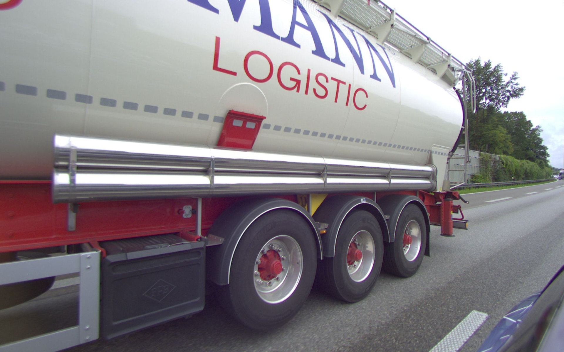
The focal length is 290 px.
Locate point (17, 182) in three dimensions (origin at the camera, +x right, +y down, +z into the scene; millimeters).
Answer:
(-1670, 62, 1867)

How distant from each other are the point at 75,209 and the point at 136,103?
0.85 metres

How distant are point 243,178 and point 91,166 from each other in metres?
1.11

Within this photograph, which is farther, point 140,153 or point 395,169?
point 395,169

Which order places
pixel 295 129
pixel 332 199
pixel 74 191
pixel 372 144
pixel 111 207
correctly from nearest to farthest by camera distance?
pixel 74 191 < pixel 111 207 < pixel 295 129 < pixel 332 199 < pixel 372 144

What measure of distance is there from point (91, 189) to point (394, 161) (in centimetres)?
389

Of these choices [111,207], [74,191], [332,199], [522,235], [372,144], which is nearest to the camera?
[74,191]

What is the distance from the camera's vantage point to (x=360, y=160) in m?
3.90

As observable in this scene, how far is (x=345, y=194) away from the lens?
12.9 feet

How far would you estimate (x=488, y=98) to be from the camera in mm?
62161

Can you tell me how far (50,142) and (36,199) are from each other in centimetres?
41

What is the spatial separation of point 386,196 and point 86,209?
3.62 m

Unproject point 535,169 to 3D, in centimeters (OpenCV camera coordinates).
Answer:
(5263, -56, 5952)

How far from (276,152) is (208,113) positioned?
0.83 metres

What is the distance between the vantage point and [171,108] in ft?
6.71

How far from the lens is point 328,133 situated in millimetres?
3201

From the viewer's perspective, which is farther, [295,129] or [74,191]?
[295,129]

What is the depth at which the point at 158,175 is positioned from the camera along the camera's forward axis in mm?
3853

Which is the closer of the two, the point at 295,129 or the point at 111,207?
the point at 111,207

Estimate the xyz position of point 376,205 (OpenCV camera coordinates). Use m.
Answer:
(1.38, 0.44, 4.11)

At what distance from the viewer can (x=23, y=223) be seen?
188 centimetres

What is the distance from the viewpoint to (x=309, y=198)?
359cm

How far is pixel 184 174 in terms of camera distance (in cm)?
399
